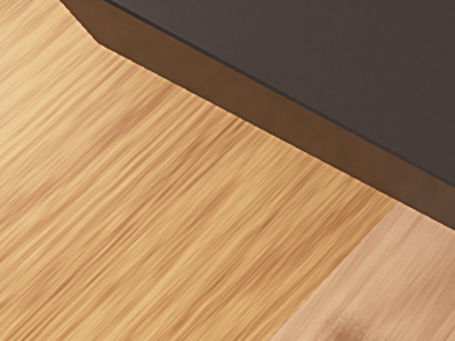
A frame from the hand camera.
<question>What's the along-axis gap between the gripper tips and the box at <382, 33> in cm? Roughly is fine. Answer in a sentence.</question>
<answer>Measured along the approach axis, the fingertips are short of the box at <382, 33> by 5 cm.</answer>
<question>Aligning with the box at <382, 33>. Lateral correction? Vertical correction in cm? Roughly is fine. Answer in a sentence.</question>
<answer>Lining up the fingers on the box at <382, 33> means moving them 3 cm to the right and 4 cm up.</answer>
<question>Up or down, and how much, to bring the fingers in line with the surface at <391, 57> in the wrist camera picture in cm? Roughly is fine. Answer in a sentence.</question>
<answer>The up/down move of the end effector in its own frame that lines it up with the surface at <391, 57> is 3 cm up.</answer>
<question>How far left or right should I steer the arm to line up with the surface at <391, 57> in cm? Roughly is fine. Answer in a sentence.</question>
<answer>For the fingers to line up with the surface at <391, 57>, the hand should shift 3 cm to the right.</answer>
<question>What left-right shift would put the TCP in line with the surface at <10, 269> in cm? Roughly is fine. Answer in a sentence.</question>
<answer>Seen from the wrist camera, the surface at <10, 269> is offset from the fingertips by 9 cm to the left.</answer>
